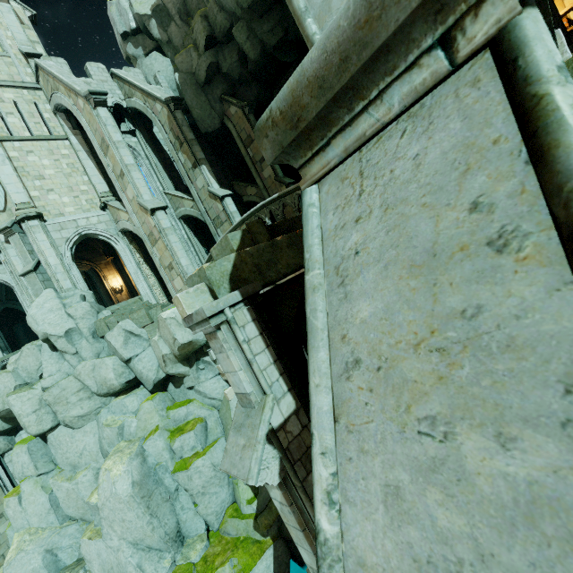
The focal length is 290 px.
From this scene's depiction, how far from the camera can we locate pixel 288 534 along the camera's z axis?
12.5 m

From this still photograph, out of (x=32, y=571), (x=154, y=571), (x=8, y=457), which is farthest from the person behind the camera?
(x=8, y=457)

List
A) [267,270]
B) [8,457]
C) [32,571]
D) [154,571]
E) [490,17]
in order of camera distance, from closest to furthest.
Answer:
1. [490,17]
2. [267,270]
3. [154,571]
4. [32,571]
5. [8,457]

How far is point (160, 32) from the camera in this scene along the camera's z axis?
2238 centimetres

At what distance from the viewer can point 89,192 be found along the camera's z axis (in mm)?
18297

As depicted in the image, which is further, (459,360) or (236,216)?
(236,216)

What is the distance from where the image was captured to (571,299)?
20.1 inches

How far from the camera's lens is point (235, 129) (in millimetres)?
21906

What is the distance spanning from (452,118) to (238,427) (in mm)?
4756

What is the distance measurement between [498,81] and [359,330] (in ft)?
2.33

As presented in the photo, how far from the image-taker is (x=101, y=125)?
562 inches

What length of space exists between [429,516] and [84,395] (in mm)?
18618

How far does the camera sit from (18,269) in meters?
15.8

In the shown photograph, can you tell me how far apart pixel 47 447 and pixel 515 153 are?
22.2 m

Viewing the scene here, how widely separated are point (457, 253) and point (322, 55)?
29.3 inches

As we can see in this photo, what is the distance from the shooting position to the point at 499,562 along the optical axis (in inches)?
20.7

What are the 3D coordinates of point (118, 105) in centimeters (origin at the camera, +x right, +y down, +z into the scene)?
(-1175, -1269, 2005)

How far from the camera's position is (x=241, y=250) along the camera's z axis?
5008 mm

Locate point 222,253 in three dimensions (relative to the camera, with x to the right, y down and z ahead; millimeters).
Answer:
(-1170, -597, 5234)

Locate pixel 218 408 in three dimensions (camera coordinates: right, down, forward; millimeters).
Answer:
(-3499, 6325, 14828)

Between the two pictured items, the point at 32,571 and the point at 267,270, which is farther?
the point at 32,571

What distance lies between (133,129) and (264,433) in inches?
940

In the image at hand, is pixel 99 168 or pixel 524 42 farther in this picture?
pixel 99 168
